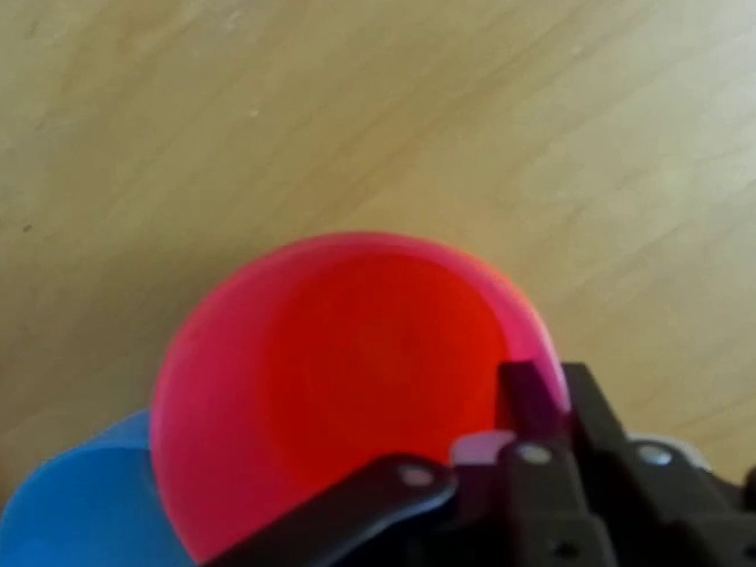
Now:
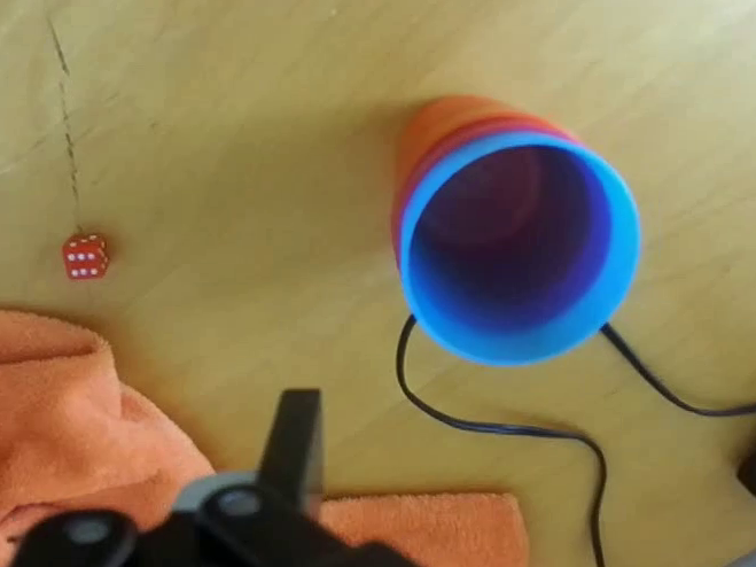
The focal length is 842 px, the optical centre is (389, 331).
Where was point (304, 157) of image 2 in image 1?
[207, 288]
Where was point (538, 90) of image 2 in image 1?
[510, 233]
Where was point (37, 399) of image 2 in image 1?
out of view
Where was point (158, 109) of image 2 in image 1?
[35, 210]
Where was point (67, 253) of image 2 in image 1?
out of view
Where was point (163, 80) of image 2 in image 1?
[43, 176]
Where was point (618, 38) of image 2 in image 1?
[617, 178]
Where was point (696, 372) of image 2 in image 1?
out of view
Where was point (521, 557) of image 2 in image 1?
out of view
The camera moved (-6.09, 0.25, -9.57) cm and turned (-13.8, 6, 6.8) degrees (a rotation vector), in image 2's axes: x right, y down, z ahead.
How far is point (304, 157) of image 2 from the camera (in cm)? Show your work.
Match in image 1: (207, 288)
Lens distortion: small
Without the rotation = (207, 288) rotated by (13.8, -6, -6.8) degrees = (86, 103)
Parallax in x = 86 - 304 = -218 px
Pixels from centre = 86 - 389 = -303 px
Depth = (focal length · move right - pixels from centre · move ahead) / parallax = (842 · (-6.09) - (-303) · (-9.57)) / (-218) = (-5127.78 - 2899.71) / (-218) = -8027.49 / (-218) = 36.8 cm
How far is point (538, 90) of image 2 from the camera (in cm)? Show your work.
Match in image 1: (510, 233)
Lens distortion: small
Without the rotation = (510, 233) rotated by (13.8, -6, -6.8) degrees = (400, 10)
Parallax in x = 400 - 538 = -138 px
Pixels from centre = 400 - 389 = 11 px
Depth = (focal length · move right - pixels from centre · move ahead) / parallax = (842 · (-6.09) - 11 · (-9.57)) / (-138) = (-5127.78 - (-105.27)) / (-138) = -5022.51 / (-138) = 36.4 cm
